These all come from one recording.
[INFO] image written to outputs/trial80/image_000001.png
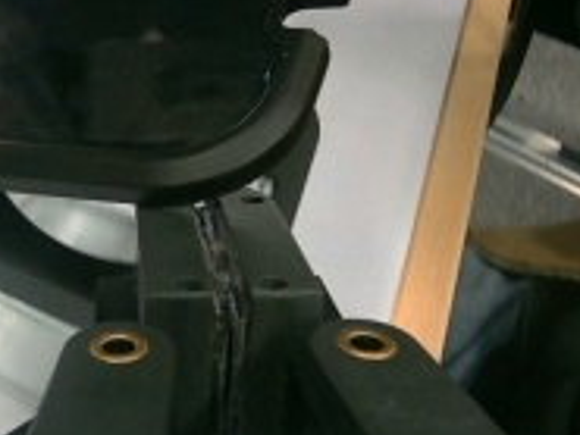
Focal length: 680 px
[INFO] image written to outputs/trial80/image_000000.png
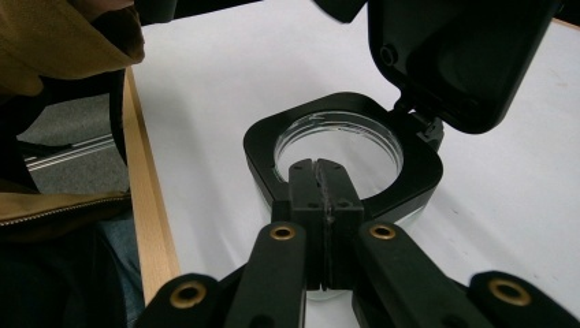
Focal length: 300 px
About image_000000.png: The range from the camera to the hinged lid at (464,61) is 11 cm.
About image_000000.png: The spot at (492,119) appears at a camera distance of 11 cm.
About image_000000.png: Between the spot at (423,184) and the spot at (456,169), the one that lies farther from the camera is the spot at (456,169).
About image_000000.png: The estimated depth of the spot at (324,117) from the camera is 16 cm.
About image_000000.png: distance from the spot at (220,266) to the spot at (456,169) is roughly 19 cm
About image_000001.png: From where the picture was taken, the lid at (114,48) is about 14 cm away.
